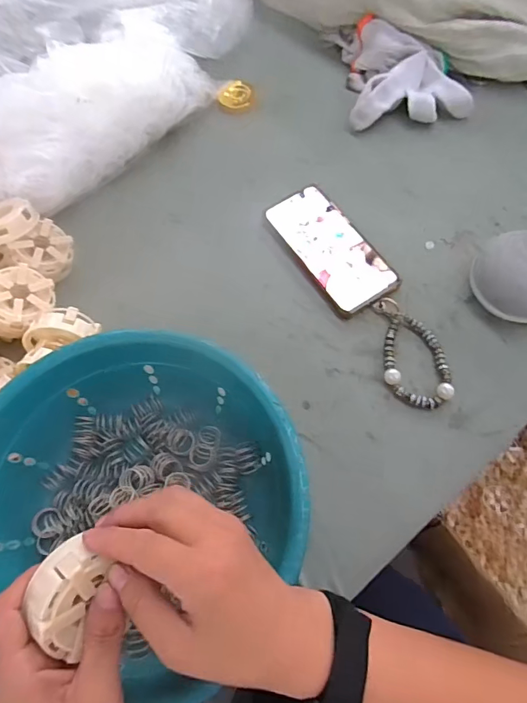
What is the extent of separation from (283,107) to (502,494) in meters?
0.85

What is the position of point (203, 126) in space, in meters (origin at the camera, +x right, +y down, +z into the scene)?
(-0.080, -0.302, 0.579)

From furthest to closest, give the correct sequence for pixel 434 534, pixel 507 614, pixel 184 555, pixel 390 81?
pixel 434 534
pixel 507 614
pixel 390 81
pixel 184 555

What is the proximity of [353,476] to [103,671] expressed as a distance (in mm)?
243

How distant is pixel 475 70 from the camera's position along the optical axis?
1.884ft

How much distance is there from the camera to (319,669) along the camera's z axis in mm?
235

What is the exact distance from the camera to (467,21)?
0.54 m

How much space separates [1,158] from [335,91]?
1.395 feet

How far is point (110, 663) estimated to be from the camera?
0.765 ft

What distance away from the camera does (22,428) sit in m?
0.36

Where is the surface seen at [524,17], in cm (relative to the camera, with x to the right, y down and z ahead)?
(32.2, -41.3, 53.3)

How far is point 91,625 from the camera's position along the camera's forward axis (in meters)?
0.24

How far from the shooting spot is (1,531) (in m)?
0.34

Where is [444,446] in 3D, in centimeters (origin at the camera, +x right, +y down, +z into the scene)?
(16.9, 8.9, 40.3)

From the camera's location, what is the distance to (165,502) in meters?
0.25

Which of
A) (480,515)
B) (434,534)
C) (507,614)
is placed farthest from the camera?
(480,515)

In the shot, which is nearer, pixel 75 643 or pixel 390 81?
pixel 75 643

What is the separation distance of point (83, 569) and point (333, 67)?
0.67 meters

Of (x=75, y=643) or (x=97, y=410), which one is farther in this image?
(x=97, y=410)

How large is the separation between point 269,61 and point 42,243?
0.41m

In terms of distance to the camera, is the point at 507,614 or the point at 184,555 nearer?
the point at 184,555

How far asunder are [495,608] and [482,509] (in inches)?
12.93

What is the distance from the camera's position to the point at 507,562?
845 millimetres
